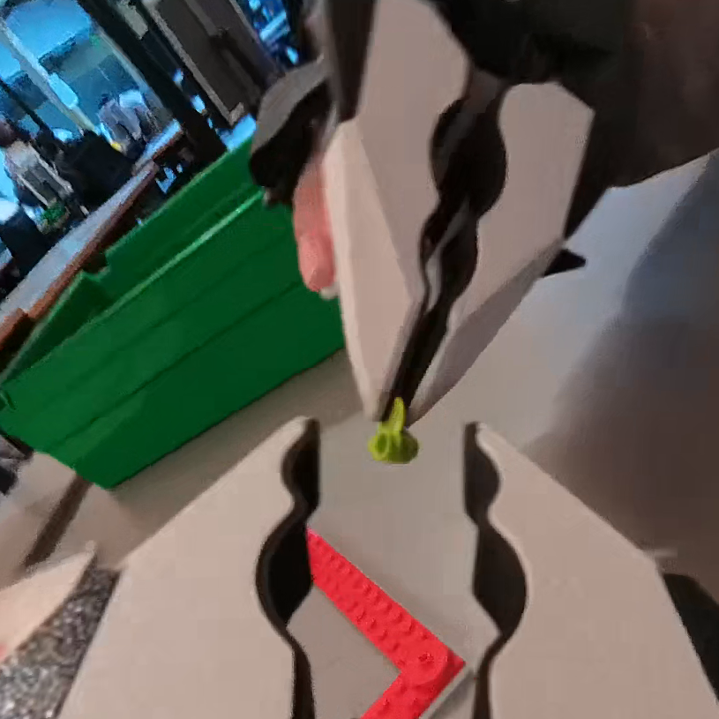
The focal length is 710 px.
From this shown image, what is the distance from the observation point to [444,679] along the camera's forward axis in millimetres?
201

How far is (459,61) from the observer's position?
18.7 centimetres

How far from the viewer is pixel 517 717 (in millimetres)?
68

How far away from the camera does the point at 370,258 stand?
0.529 feet

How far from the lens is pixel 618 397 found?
26.2 cm

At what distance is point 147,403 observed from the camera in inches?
18.93
